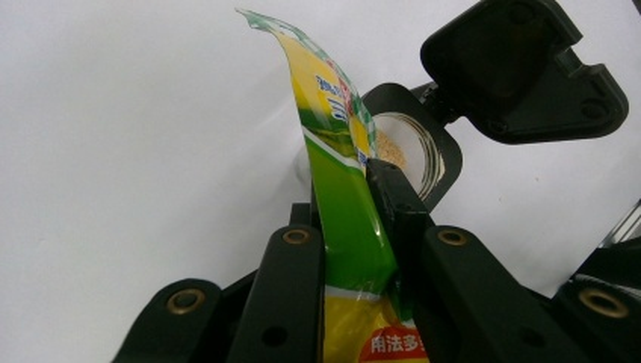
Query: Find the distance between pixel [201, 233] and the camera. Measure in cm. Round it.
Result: Roughly 24 cm
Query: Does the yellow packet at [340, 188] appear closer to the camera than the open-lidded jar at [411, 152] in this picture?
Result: Yes
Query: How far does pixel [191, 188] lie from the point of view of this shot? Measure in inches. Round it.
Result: Roughly 9 in
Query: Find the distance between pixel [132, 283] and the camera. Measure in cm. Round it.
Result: Roughly 23 cm
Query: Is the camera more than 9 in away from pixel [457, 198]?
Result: Yes
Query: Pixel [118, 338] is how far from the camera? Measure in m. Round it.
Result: Roughly 0.23 m
